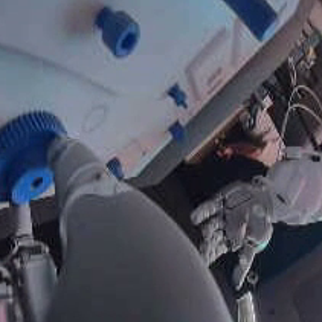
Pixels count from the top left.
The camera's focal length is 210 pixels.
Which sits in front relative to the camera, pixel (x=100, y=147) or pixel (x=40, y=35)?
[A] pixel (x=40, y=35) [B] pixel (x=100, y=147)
A
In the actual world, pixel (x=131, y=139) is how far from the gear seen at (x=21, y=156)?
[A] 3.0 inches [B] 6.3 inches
B
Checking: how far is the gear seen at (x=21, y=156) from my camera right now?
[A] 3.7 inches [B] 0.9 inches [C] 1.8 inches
A
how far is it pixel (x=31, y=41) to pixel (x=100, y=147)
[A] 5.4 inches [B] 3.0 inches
A
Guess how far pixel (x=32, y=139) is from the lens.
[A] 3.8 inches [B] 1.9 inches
A
